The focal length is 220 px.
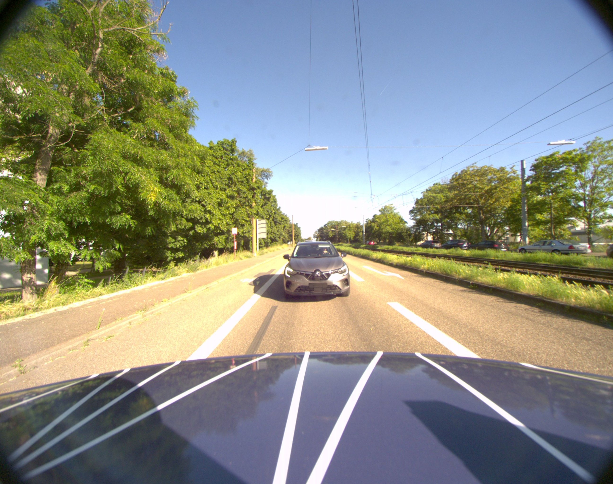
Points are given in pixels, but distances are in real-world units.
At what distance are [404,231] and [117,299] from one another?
2660 inches

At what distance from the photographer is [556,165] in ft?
77.8

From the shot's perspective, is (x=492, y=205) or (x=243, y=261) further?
(x=492, y=205)

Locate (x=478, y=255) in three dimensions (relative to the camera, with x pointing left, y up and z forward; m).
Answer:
(-13.26, -0.89, 16.70)

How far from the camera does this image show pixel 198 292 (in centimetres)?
752

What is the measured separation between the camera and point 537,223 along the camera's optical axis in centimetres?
2964

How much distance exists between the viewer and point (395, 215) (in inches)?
2669

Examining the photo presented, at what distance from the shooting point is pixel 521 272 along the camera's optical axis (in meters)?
9.64

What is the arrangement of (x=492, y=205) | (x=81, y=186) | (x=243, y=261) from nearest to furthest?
1. (x=81, y=186)
2. (x=243, y=261)
3. (x=492, y=205)

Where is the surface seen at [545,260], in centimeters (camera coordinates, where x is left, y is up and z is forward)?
(-1325, -89, 1199)

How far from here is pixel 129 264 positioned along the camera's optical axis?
1405 centimetres

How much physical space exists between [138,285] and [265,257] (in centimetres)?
1583

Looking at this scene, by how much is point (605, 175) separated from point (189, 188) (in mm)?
39287

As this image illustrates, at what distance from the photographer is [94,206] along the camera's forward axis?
6235 mm

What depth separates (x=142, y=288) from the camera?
27.5 feet

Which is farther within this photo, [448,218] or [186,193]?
[448,218]

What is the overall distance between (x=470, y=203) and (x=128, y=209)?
42.7 m

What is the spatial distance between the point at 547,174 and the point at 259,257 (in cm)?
3406

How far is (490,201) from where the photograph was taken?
33185 mm

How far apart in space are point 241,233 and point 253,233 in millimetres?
2472

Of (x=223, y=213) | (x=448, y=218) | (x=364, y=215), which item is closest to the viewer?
(x=223, y=213)

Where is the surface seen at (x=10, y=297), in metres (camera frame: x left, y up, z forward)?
(17.43, -3.08, 12.60)

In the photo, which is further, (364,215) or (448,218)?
(364,215)
